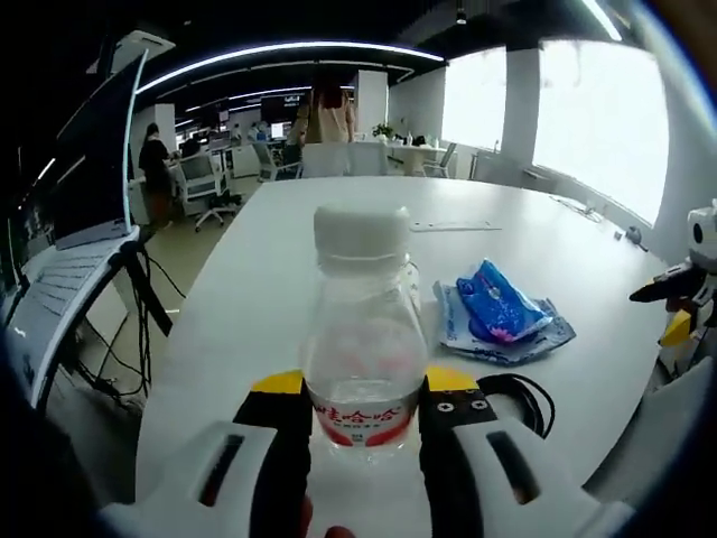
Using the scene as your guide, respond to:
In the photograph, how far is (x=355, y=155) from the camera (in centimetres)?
108.7

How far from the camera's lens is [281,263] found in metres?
0.401

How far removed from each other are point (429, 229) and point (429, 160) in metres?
3.429

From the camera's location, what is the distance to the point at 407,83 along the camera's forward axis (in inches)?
188.09

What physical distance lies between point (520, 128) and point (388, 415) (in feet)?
11.493

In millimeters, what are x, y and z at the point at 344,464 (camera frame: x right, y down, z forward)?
(-18, 165, 146)

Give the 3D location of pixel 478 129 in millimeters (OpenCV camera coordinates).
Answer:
(1885, -2287, 3116)

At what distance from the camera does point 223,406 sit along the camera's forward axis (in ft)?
0.580

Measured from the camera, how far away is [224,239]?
0.479 metres

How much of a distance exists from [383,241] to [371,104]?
637.2 cm

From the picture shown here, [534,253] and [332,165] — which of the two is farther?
[332,165]

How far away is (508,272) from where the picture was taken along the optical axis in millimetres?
398

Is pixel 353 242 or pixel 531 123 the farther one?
pixel 531 123

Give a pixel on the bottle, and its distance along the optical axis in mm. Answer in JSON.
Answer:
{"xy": [364, 336], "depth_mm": 74}

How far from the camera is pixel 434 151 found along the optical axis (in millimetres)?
3248

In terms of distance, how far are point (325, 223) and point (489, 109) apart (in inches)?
164.46

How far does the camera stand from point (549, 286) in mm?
362

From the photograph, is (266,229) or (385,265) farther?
(266,229)
